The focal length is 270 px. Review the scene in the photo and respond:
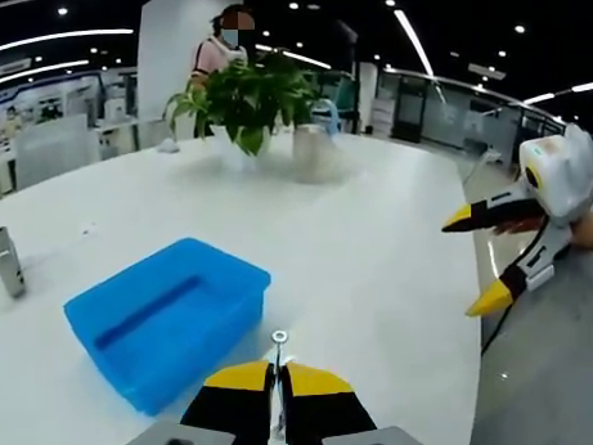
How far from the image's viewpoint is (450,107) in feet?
15.286

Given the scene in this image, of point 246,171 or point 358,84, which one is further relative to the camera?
point 358,84

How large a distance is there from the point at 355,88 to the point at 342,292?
189.9 cm

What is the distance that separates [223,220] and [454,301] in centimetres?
38.6

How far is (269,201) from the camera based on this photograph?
54.6cm

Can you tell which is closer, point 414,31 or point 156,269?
point 156,269

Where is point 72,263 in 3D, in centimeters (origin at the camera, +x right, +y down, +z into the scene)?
(-33.1, 5.8, 29.9)

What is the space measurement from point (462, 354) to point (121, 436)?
0.328 m

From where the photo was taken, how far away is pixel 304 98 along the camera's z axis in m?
0.633

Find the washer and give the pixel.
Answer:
(279, 338)

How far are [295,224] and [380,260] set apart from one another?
0.519 feet

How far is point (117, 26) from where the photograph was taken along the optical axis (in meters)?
2.858

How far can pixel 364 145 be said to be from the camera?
126.0cm

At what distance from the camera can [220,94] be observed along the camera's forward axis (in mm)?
594

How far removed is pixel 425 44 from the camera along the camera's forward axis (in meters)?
3.878

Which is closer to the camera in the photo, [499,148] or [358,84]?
[358,84]

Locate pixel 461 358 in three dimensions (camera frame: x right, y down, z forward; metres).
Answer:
(0.176, 0.140, 0.221)

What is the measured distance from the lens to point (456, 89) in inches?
175.54
